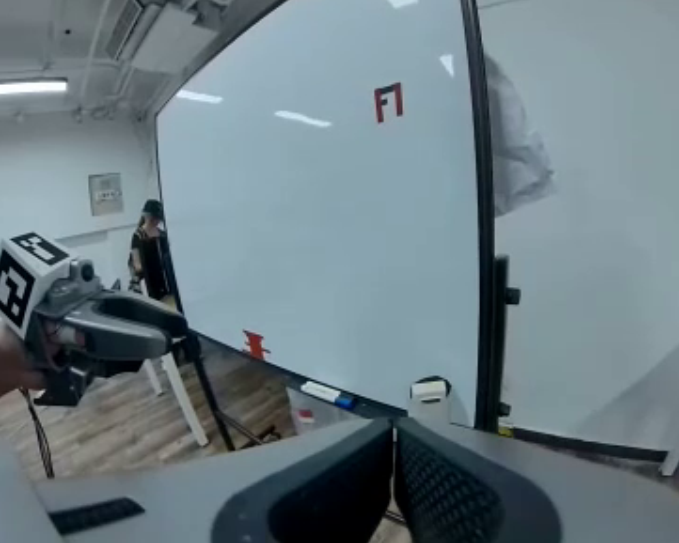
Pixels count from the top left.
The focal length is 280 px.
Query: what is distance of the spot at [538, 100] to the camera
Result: About 882 millimetres
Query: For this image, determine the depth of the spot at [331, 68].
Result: About 461 millimetres
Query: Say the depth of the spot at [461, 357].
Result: About 419 millimetres
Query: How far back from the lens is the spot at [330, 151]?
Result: About 501 millimetres
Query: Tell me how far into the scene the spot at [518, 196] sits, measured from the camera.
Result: About 349 millimetres
